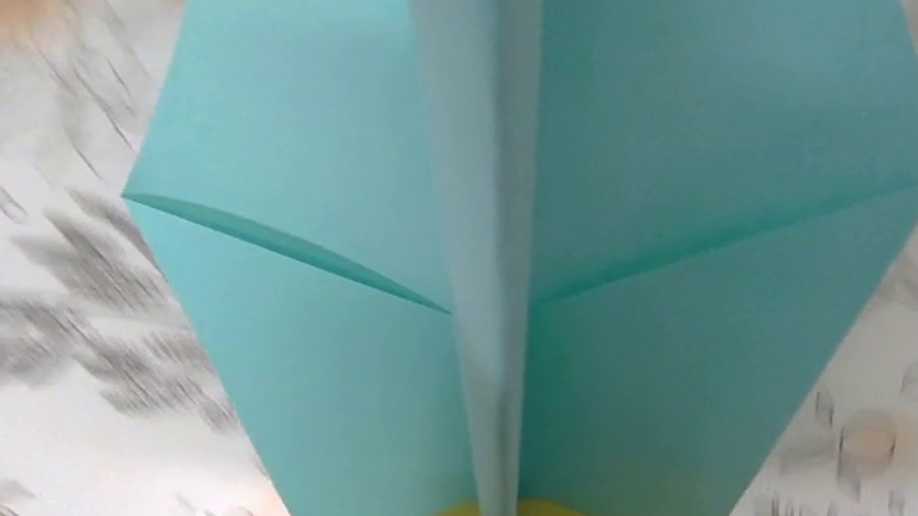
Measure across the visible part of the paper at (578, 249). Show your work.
Real size ~ 10.5 cm
Opposite edges: (156, 249), (897, 249)
Size in the image = 897 - 156 = 741 px
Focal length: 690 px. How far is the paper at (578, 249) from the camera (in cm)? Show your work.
Distance from the camera = focal length * real size / size in the image = 690 * 10.5 / 741 = 9.8 cm
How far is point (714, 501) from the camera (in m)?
0.100
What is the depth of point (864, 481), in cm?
11.5
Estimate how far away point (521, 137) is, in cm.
9.0
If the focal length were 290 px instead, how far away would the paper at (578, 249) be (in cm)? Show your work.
Distance from the camera = focal length * real size / size in the image = 290 * 10.5 / 741 = 4.1 cm
